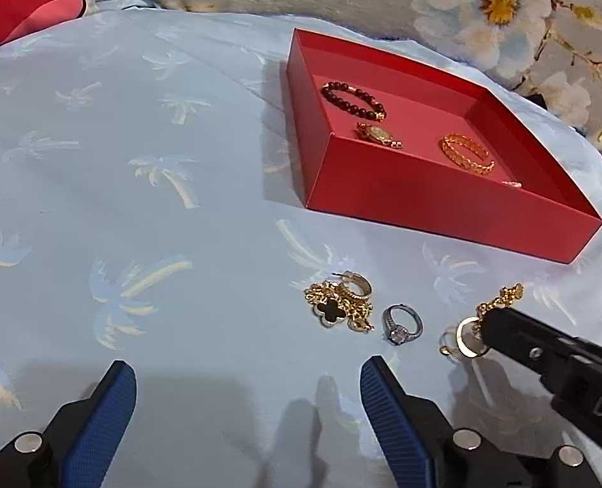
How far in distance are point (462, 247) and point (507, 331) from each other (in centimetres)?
9.6

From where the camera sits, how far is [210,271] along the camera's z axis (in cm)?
16.9

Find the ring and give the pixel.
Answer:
[402,325]

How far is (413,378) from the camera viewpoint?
157 mm

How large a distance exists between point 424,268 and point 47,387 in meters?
0.193

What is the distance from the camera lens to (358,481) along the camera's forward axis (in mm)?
119

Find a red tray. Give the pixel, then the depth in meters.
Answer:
(442, 203), 0.221 meters

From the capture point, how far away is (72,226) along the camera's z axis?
163mm

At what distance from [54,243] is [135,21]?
343mm

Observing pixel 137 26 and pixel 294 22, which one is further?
pixel 294 22

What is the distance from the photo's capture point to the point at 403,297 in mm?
192

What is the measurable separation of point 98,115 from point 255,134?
0.379ft

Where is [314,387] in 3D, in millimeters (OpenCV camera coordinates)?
(6, 55, 143)

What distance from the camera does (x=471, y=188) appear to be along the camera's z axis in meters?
0.214

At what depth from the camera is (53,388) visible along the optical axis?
0.109 metres

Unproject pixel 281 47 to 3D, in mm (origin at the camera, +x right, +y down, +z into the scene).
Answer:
(-17, -228, 413)

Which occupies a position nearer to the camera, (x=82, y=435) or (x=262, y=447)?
(x=82, y=435)

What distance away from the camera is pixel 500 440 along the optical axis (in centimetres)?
14.4

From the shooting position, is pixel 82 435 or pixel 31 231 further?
pixel 31 231
